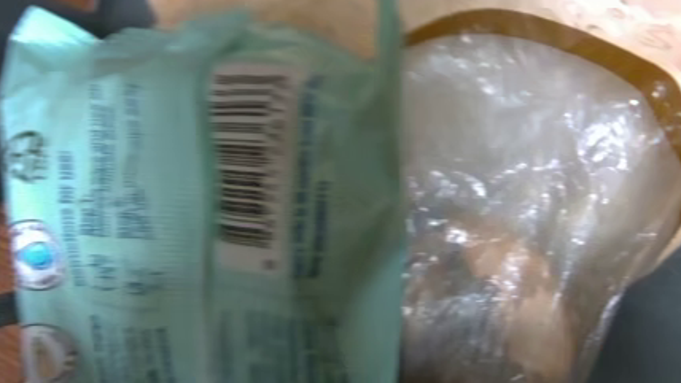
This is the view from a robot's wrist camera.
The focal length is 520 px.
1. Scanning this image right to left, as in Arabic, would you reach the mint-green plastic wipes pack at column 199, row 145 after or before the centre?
After.
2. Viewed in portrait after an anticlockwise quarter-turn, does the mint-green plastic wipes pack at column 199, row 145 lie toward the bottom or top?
Bottom.
